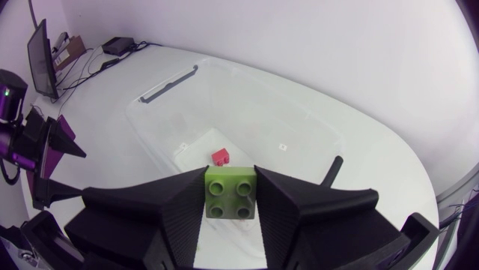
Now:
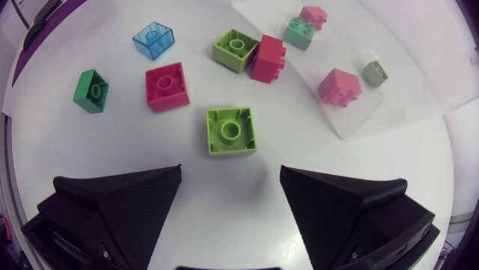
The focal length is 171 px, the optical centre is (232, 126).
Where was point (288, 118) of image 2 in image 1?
[213, 231]
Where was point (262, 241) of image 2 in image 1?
out of view
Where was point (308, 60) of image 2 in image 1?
hidden
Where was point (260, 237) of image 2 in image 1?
out of view
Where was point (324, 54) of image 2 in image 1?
hidden
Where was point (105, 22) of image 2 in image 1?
[103, 178]
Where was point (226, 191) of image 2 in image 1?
[194, 265]
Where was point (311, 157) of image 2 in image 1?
[228, 245]
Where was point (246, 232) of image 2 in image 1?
out of view
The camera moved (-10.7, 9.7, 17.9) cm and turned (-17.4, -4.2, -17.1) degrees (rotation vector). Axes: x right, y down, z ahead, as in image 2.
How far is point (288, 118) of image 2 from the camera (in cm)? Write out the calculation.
Same point in image 1: (213, 231)
Lens distortion: too large to triangulate
Depth: about 14.4 cm
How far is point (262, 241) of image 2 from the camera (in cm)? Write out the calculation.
Same point in image 1: out of view, so can't triangulate
Depth: about 10.9 cm
